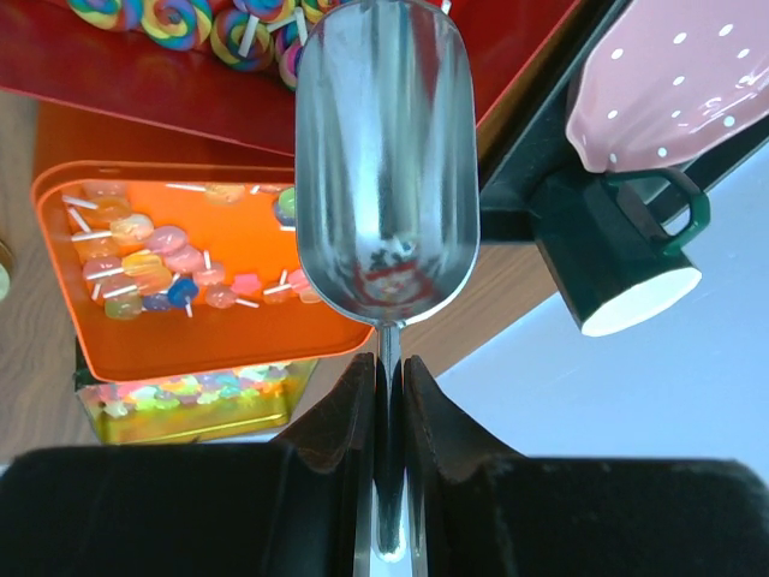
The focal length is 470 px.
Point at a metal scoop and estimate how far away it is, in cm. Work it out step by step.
Position in the image: (388, 227)
Edges: (312, 282), (468, 277)
Span in the image = √((468 - 312)² + (282 - 277)²) = 156 px
Real span ≈ 4.1 cm
Distance = focal length · real span / span in the image = 470 · 4.1 / 156 = 12.4 cm
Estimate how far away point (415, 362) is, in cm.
12.3
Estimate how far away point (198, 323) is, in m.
0.344
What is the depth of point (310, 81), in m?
0.116
